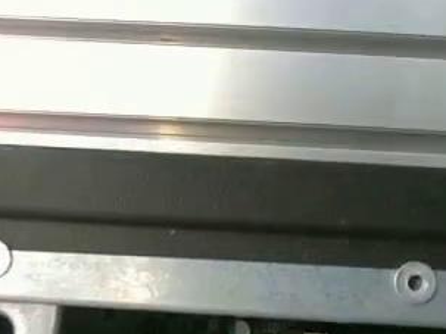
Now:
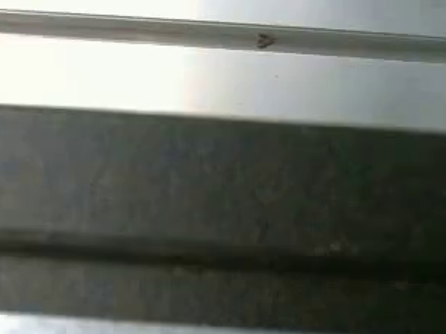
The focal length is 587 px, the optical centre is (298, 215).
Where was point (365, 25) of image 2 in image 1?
out of view
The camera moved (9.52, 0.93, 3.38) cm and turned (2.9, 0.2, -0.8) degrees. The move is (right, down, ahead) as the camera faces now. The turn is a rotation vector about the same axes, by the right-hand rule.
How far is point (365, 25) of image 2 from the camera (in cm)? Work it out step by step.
Match in image 1: out of view, so can't triangulate
Estimated depth ~ 21.3 cm
